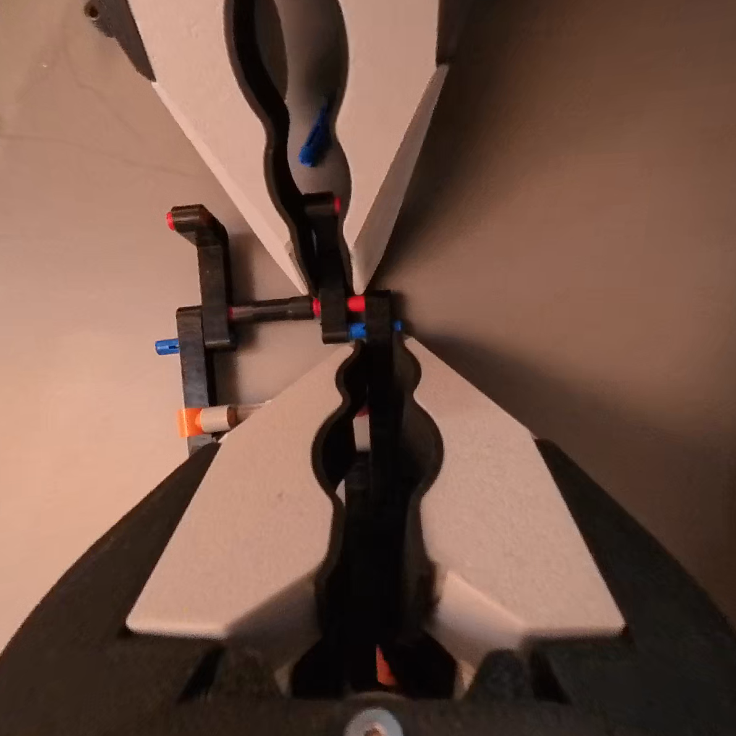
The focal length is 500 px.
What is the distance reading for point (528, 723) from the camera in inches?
1.89

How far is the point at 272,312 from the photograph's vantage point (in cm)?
15.3

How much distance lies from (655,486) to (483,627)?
105mm

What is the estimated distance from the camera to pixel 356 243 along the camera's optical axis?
131 millimetres

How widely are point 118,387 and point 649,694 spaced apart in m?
0.164

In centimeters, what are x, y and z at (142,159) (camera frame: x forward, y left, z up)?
(17.2, 7.5, 6.8)

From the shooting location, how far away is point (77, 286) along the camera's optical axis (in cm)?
17.2

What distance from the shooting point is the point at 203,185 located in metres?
0.168

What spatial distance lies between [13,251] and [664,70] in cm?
21.5

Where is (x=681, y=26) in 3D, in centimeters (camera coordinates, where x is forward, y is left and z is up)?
(15.0, -9.2, 9.9)

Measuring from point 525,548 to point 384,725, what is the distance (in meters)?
0.033

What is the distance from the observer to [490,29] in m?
0.158

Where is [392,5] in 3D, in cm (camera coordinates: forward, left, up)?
(9.9, -0.5, 6.8)

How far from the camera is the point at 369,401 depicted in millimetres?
147

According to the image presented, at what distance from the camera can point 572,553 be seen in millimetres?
71

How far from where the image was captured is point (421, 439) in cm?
9.9
